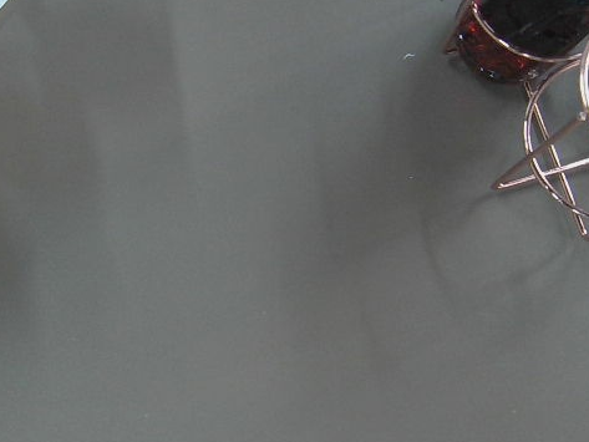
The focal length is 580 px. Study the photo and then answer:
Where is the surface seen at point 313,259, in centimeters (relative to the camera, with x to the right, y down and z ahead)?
(1.1, 2.3, 33.9)

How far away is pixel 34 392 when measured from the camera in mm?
321

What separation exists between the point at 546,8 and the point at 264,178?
17.1cm

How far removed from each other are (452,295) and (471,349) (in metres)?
0.032

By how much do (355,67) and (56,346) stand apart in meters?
0.243

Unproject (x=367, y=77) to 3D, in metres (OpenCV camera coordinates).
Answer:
(0.045, -0.088, 0.363)

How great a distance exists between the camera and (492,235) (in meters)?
0.343

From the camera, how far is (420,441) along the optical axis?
31.8 centimetres

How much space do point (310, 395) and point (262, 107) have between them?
0.569ft

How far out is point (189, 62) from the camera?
363 mm

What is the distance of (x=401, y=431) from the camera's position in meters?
0.319

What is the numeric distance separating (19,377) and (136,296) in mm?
79

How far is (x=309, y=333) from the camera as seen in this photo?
0.330m

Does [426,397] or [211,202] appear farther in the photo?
[211,202]

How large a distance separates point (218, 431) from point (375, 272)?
127 millimetres

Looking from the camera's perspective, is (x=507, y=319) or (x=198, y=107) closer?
(x=507, y=319)

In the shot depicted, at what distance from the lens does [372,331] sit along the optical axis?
330 mm

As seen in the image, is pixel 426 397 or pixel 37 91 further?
pixel 37 91

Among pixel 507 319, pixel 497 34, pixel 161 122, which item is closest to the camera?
pixel 497 34

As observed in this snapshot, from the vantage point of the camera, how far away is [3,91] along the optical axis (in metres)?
0.358

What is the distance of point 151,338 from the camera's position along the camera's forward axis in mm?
328

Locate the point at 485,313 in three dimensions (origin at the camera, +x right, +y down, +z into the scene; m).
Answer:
(0.110, 0.053, 0.334)

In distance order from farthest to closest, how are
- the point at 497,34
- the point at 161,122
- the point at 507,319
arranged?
1. the point at 161,122
2. the point at 507,319
3. the point at 497,34
